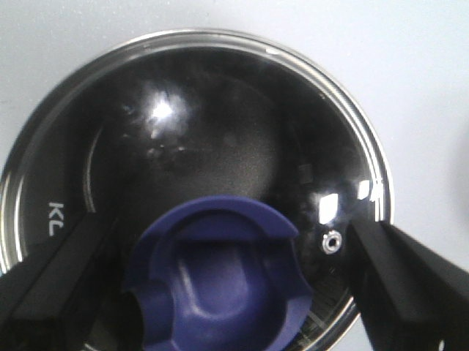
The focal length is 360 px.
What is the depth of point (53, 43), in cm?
20.9
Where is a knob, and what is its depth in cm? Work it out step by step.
Pixel: (220, 281)
Edges: (126, 273), (301, 273)
Size in pixels = 301 − 126 = 175 px
Physical size ≈ 5.1 cm
Distance from the camera = focal length × physical size / size in pixels = 360 × 5.1 / 175 = 10.5 cm
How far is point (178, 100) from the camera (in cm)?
19.6
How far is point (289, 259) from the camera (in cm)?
10.9
